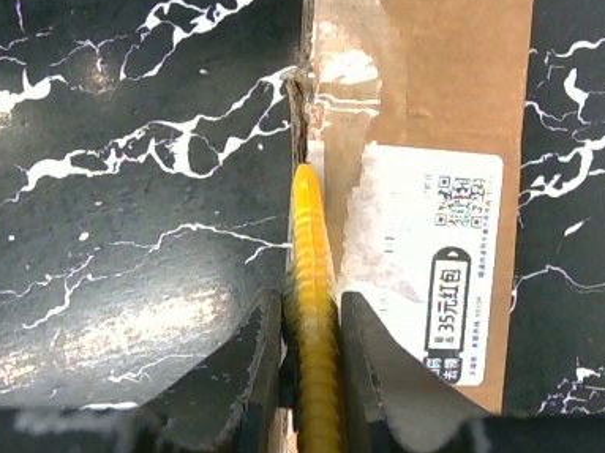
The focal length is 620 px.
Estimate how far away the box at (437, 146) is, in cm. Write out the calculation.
True size ≈ 6.8 cm
Edges: (308, 137), (519, 153)
Size in pixels = sqrt((519 - 308)^2 + (153 - 137)^2) = 212 px
Depth = focal length * true size / size in pixels = 620 * 6.8 / 212 = 19.9 cm
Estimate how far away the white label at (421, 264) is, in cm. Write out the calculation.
True size ≈ 4.9 cm
Edges: (344, 257), (493, 271)
Size in pixels = sqrt((493 - 344)^2 + (271 - 257)^2) = 150 px
Depth = focal length * true size / size in pixels = 620 * 4.9 / 150 = 20.3 cm
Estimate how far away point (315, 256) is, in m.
0.144
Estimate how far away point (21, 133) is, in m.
0.257
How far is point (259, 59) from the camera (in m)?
0.263
